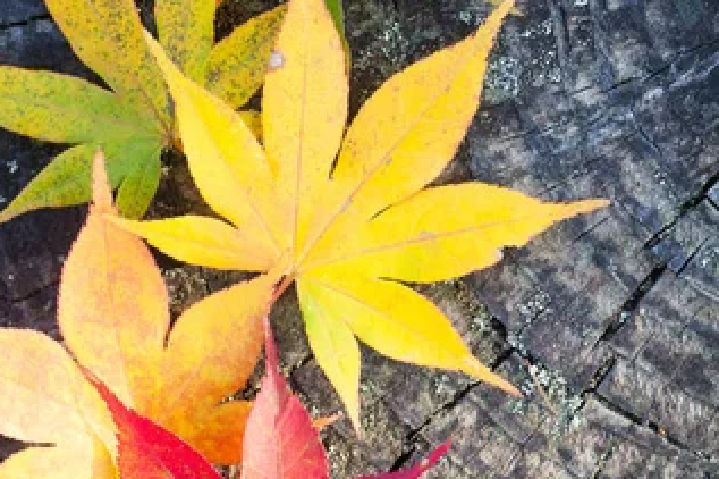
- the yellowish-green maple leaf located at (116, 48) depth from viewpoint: 29.5 centimeters
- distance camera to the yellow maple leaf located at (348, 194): 28.7 centimeters
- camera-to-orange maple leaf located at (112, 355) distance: 28.8 centimeters
